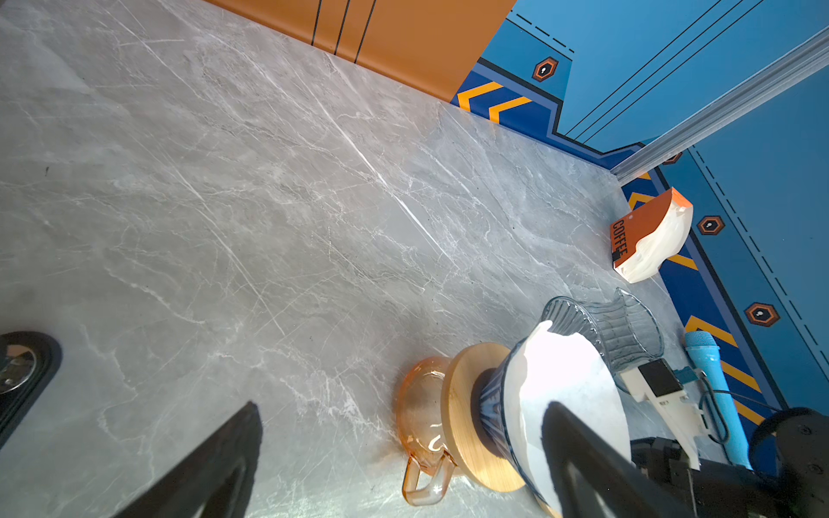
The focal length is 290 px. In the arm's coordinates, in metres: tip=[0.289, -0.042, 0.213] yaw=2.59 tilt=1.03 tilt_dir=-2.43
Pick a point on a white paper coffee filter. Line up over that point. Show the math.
White paper coffee filter: at (557, 369)
Spot straight below the gripper: (299, 421)
Error right in the image ~ 0.128 m
Error up in the image ~ 0.025 m
Image right, in the arm's axes = (cos(yaw), sin(yaw)) = (cos(2.59), sin(2.59)) = (-0.852, 0.524)
Image up, in the arm's axes = (-sin(yaw), cos(yaw)) = (-0.524, -0.852)
Move = error right * image right + error up * image up = 0.128 * (-0.852, 0.524) + 0.025 * (-0.524, -0.852) = (-0.122, 0.046) m
Goal = tip + move = (0.289, -0.042) + (-0.122, 0.046) = (0.167, 0.004) m
Distance to move = sqrt((-0.122)**2 + 0.046**2) = 0.130 m
Lined up before moving (within 0.02 m)? 0.130 >= 0.02, so no
